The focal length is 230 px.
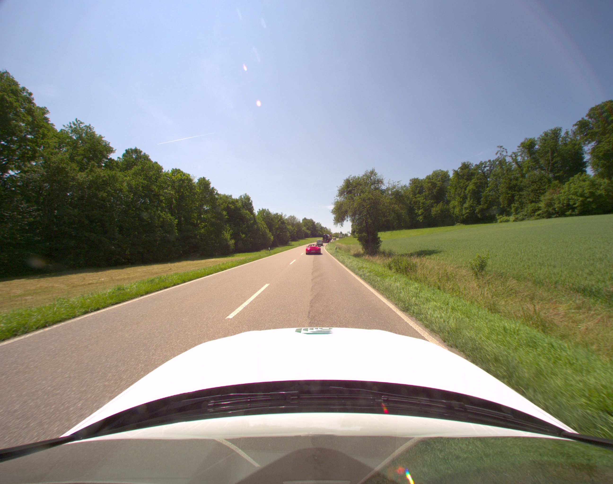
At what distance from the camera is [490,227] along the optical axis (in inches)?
2393

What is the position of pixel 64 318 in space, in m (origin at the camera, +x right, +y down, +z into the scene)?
(-5.40, 1.70, 5.03)

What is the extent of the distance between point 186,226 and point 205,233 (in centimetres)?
989

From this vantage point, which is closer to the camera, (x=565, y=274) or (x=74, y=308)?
(x=74, y=308)

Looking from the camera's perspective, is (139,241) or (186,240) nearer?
(139,241)

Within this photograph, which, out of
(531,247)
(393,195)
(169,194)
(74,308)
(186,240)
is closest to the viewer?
(74,308)

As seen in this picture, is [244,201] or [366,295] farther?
[244,201]

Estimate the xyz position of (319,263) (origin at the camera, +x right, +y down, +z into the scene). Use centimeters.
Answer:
(59, 161, 1652)

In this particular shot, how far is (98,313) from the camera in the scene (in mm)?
5432

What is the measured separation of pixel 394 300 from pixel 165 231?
147 ft

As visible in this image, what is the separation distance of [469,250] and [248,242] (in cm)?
5948

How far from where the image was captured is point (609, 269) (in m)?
10.2

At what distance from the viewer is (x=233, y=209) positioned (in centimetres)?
7147

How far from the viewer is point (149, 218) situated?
38.1 metres

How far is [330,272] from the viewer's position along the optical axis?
1142 centimetres

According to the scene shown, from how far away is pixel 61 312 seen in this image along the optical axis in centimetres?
521

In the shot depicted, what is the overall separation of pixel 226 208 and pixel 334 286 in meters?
68.1

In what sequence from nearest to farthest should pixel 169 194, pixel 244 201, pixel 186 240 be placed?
pixel 169 194
pixel 186 240
pixel 244 201

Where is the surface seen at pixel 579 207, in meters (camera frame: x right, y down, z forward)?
(82.80, -10.06, 70.72)

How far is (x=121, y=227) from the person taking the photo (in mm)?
37134

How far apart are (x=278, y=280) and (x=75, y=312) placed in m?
5.76

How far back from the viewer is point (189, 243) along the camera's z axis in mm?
51185

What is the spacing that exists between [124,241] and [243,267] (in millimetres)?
28799
